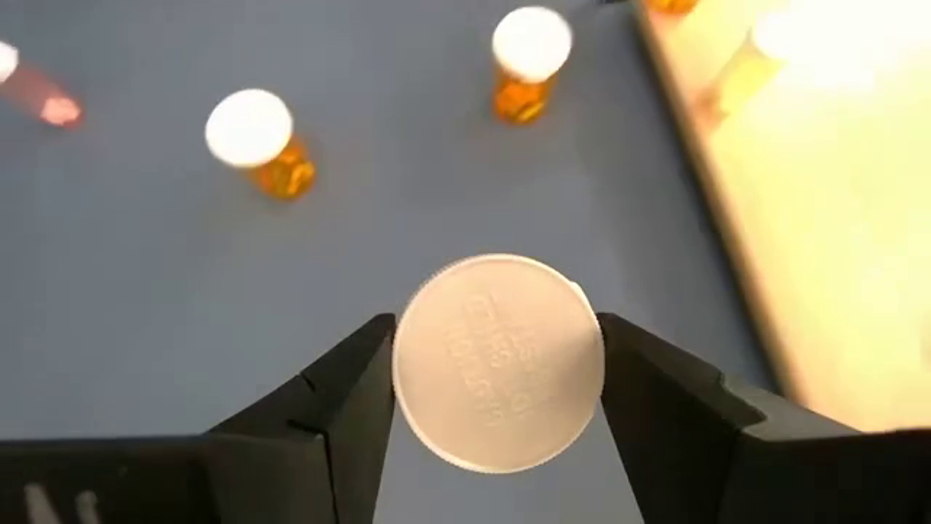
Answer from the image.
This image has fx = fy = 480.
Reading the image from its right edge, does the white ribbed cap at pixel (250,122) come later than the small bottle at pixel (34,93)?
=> no
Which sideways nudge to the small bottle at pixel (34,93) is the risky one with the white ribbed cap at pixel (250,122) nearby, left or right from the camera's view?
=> right
